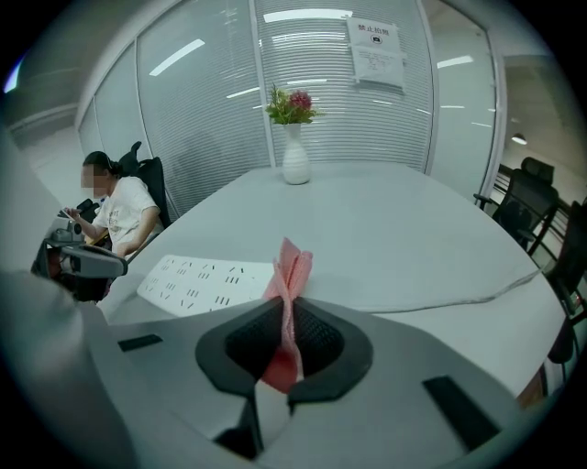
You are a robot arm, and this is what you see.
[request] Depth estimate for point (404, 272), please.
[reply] 149 millimeters
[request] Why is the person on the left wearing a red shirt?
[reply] The shirt is white, not red.
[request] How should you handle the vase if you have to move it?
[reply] Grip it gently and keep it upright.
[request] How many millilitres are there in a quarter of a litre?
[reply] There are 250 millilitres in a quarter of a litre.
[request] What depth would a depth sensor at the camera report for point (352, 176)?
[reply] 509 millimeters
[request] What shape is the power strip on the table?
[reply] It is a flat, elongated rectangle.
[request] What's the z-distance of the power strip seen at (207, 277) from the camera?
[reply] 151 millimeters
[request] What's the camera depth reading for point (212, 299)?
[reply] 126 millimeters
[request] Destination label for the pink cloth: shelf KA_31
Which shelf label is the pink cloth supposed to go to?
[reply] The pink cloth should go to shelf KA_31.
